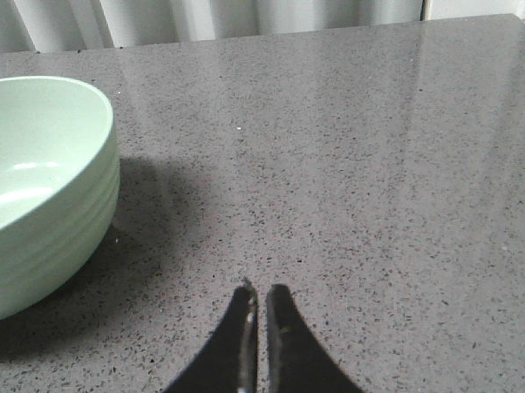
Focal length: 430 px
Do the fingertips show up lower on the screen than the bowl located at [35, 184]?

Yes

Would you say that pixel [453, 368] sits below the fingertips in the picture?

Yes

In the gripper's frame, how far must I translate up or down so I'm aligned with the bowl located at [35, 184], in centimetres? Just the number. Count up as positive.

-3.8

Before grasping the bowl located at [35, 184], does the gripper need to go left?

Yes

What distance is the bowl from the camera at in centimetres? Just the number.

34.2

